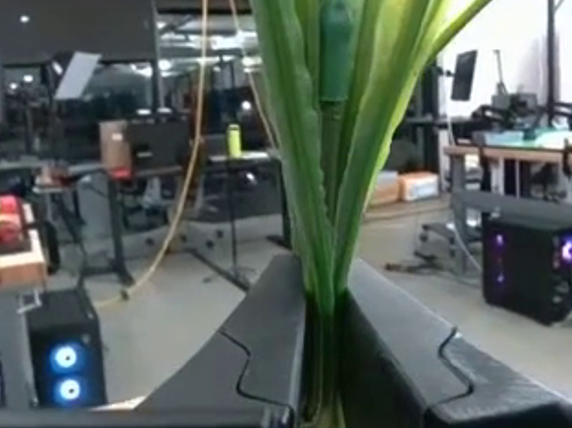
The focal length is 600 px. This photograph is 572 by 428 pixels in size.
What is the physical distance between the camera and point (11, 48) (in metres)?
4.176

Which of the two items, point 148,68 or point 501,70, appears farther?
point 148,68

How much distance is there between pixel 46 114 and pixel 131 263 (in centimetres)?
124.7

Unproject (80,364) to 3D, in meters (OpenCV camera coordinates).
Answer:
(-0.707, 0.515, 2.058)

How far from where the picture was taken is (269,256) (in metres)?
4.395

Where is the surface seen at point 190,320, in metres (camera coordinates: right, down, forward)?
(-0.518, 0.571, 3.251)

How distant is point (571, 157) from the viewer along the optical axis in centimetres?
296.8

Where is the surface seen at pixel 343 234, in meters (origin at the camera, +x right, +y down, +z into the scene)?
(0.009, 0.003, 0.093)

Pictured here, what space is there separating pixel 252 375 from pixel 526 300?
3.351m

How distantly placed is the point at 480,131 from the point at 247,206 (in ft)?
6.603

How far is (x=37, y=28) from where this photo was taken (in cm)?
422.5

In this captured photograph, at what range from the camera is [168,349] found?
9.466 feet

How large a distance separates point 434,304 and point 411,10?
11.320ft

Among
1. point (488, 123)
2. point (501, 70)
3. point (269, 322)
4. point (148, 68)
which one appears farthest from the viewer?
point (148, 68)

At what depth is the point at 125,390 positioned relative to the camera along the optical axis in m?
2.507

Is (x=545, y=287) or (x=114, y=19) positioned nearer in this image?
(x=545, y=287)

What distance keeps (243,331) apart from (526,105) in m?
3.969

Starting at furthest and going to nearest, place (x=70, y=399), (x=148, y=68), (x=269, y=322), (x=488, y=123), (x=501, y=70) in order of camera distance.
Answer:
(x=148, y=68) > (x=501, y=70) > (x=488, y=123) > (x=70, y=399) > (x=269, y=322)

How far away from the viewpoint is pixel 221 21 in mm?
4722

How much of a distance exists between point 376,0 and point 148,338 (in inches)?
121.49

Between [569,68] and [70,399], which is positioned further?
[569,68]

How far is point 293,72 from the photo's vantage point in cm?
8.8

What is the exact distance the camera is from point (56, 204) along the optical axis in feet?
13.866
